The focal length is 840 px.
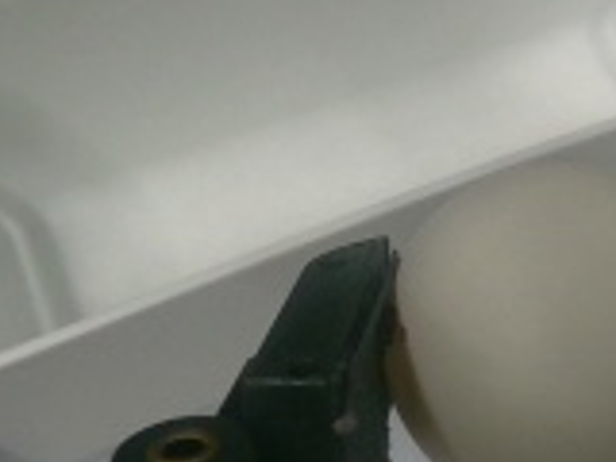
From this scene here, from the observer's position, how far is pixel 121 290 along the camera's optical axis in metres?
0.286

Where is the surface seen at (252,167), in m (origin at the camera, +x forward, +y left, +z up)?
(0.305, 0.018, 0.022)

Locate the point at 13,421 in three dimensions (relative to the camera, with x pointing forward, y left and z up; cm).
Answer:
(20.7, 6.6, -4.4)

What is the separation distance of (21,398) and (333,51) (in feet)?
0.485

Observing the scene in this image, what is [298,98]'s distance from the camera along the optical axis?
29.7 centimetres

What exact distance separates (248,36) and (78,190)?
0.261 feet

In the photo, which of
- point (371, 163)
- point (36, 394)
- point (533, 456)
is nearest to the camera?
point (533, 456)

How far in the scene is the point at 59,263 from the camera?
293mm

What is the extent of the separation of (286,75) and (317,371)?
22.0 centimetres

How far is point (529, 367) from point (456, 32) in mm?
236

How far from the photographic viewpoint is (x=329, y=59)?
0.286 m

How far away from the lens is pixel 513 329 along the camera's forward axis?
0.267 feet

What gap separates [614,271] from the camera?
0.083 meters

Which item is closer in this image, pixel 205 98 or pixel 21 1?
pixel 21 1

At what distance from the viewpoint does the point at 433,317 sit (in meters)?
0.086

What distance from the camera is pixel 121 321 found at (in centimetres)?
18.0

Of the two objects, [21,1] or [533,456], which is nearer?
[533,456]

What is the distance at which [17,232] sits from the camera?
0.962ft

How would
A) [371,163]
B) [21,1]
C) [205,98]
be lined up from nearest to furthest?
[21,1] → [205,98] → [371,163]

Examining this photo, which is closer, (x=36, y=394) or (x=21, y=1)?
(x=36, y=394)

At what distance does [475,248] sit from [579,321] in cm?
1.4

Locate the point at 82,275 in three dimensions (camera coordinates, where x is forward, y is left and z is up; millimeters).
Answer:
(290, 71, -15)
